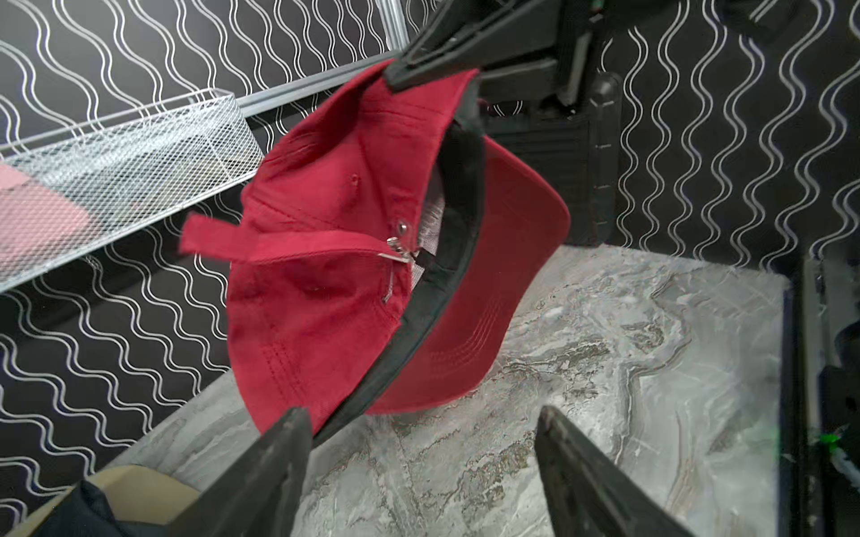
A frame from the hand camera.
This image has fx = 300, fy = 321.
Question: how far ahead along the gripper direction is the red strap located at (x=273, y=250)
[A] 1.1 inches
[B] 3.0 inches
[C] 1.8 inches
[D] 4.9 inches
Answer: B

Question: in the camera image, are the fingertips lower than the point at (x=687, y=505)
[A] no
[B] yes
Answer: A

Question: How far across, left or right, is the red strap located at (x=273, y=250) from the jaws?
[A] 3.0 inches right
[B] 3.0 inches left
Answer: B

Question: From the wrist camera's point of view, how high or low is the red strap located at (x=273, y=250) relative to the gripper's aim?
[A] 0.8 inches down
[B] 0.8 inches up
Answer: B

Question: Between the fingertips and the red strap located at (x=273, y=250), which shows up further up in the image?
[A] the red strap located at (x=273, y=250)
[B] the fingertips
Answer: A

